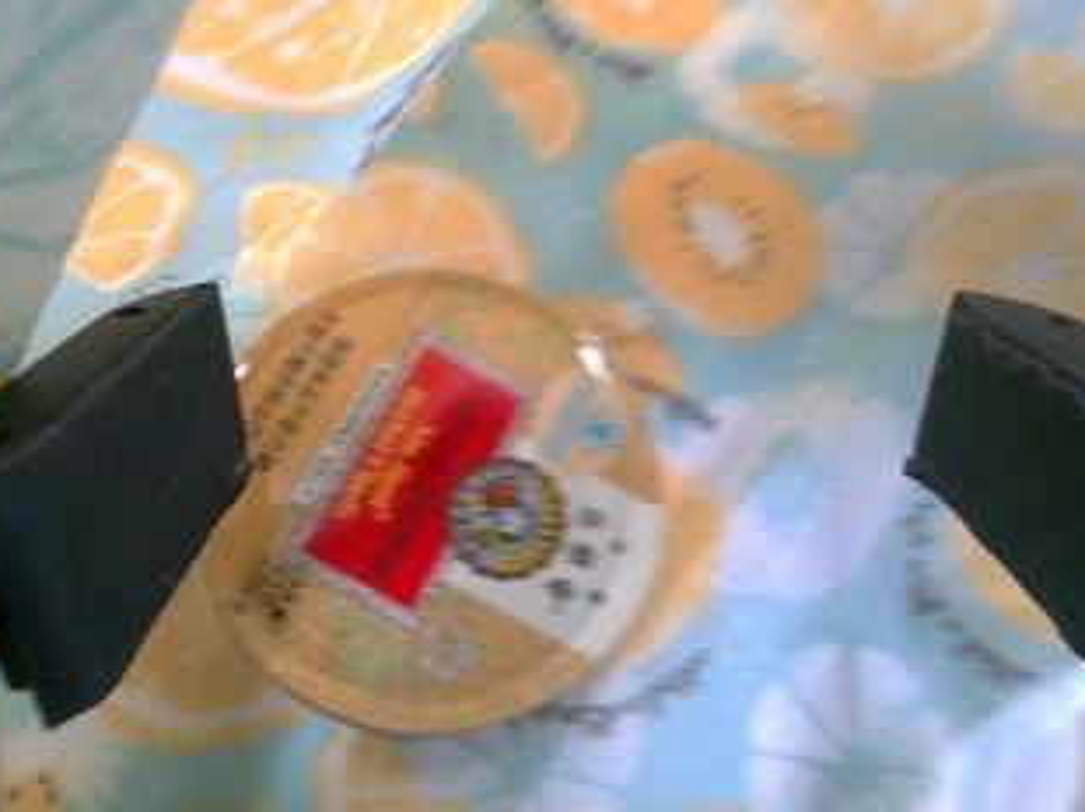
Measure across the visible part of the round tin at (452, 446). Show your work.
Real span ~ 6.9 cm
Edges: (397, 729), (485, 283)
Span in pixels = sqrt((485 - 397)**2 + (729 - 283)**2) = 455 px
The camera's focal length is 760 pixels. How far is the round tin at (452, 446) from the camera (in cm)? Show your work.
Depth = focal length * real span / span in pixels = 760 * 6.9 / 455 = 11.5 cm
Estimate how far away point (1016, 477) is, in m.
0.08
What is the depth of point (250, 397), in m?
0.11
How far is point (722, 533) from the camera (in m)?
0.14
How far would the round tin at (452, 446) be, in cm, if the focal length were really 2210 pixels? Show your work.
Depth = focal length * real span / span in pixels = 2210 * 6.9 / 455 = 33.5 cm
